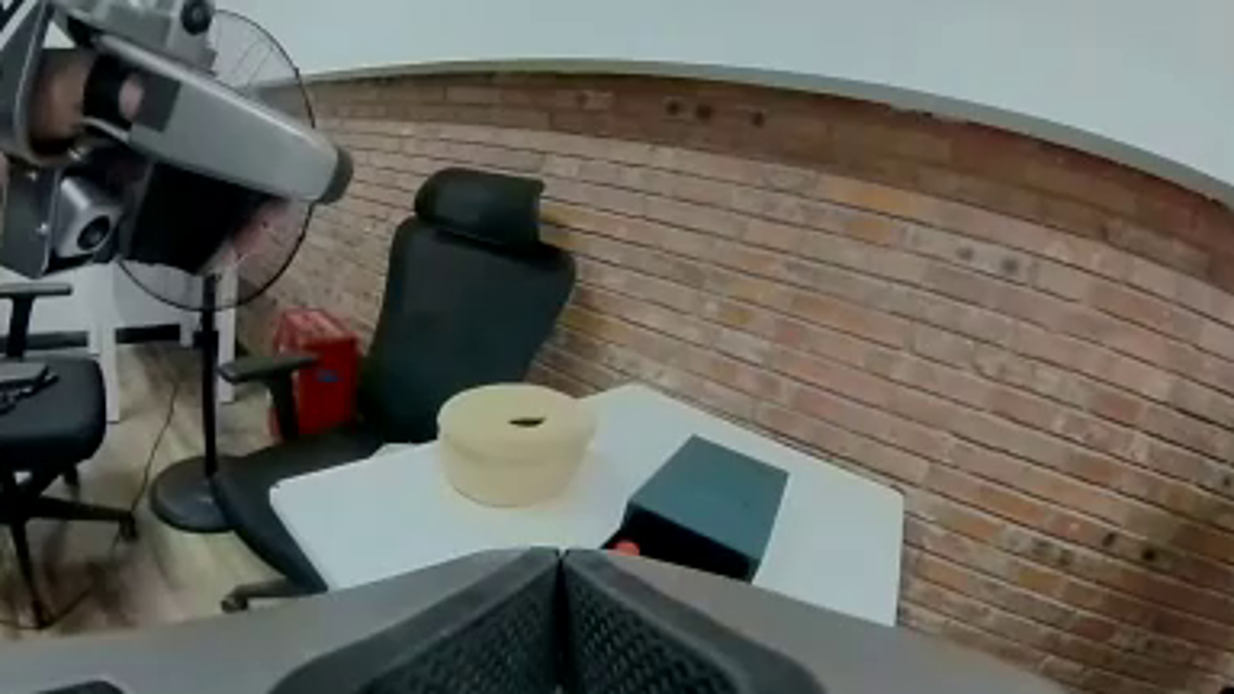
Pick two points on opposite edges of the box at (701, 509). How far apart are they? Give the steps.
Physical size ≈ 15.2 cm
Edges: (642, 487), (769, 535)
Size in pixels = √((769 - 642)² + (535 - 487)²) = 136 px
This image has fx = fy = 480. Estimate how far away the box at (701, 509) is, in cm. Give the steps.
Distance = focal length × physical size / size in pixels = 480 × 15.2 / 136 = 53.6 cm
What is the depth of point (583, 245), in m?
1.210
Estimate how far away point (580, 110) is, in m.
1.196
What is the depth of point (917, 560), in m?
0.795
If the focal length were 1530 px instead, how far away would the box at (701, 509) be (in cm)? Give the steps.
Distance = focal length × physical size / size in pixels = 1530 × 15.2 / 136 = 171.0 cm
